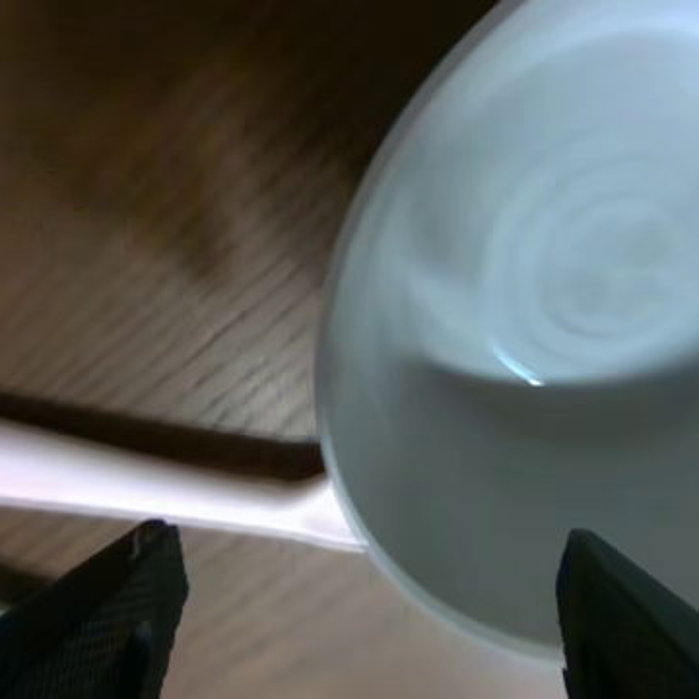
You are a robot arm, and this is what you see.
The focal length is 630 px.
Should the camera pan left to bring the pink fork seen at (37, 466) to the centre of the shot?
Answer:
yes
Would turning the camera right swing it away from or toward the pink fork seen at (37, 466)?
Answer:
away from
